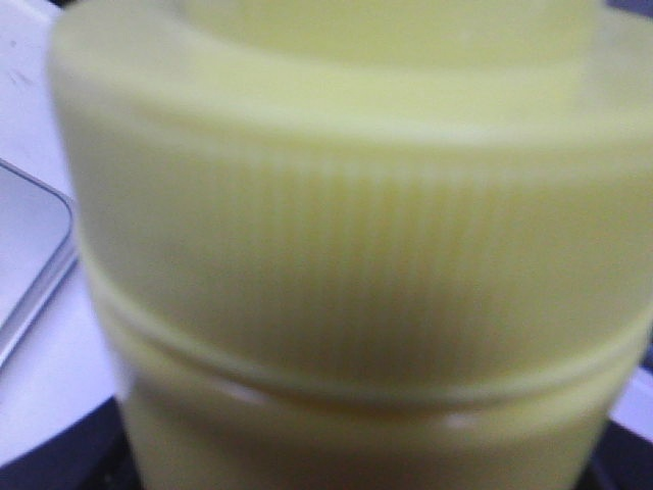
**Question:** Nearer to camera: the spot at column 189, row 118, or the spot at column 351, row 267?
[A] the spot at column 351, row 267
[B] the spot at column 189, row 118
**Answer:** A

**Question:** distance camera the spot at column 540, row 357
[A] 6.5 centimetres
[B] 13.4 centimetres
**Answer:** B

**Question:** Estimate how far from the lens the spot at column 451, row 345 is.
[A] 3.0 centimetres
[B] 4.7 centimetres
[C] 7.4 centimetres
[D] 11.6 centimetres
**Answer:** D

**Question:** Report the depth difference of the spot at column 633, row 50 with respect to the spot at column 579, row 228.
[A] 4.1 centimetres
[B] 2.2 centimetres
**Answer:** A

